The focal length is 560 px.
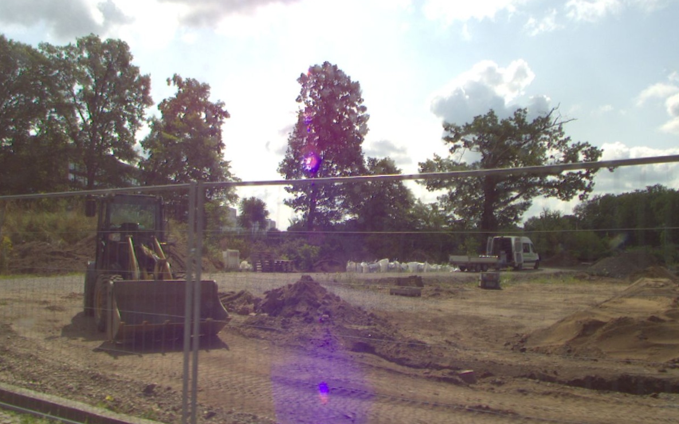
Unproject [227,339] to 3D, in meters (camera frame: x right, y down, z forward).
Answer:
(-1.89, 2.07, 9.37)

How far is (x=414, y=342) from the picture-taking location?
1057 centimetres

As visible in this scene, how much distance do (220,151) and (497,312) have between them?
55732mm

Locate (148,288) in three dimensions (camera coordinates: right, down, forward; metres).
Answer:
(-3.18, 1.22, 9.16)

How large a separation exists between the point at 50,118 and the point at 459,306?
68.6 metres

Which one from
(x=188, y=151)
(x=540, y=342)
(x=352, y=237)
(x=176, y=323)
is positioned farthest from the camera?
(x=188, y=151)

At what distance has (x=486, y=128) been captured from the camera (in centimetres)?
6758

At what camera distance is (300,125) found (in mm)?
63305

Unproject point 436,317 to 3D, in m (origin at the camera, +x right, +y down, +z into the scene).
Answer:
(3.02, 3.17, 17.60)

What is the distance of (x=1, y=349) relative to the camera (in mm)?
7544

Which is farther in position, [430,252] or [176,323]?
[430,252]

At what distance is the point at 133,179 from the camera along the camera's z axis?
6840cm

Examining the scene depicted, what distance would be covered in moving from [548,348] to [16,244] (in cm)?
2261

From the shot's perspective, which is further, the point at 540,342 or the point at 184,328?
the point at 540,342

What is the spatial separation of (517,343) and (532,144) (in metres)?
56.2

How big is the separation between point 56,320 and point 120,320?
3094 mm

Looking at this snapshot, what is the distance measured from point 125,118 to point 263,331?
69.8 metres

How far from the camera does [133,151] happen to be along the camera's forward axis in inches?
2553

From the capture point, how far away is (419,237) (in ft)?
183

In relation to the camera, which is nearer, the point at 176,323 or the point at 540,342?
the point at 176,323

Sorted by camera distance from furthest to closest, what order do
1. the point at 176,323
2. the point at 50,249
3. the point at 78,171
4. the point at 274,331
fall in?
1. the point at 78,171
2. the point at 50,249
3. the point at 274,331
4. the point at 176,323

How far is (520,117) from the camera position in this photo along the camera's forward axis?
6882cm

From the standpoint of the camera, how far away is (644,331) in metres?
11.1
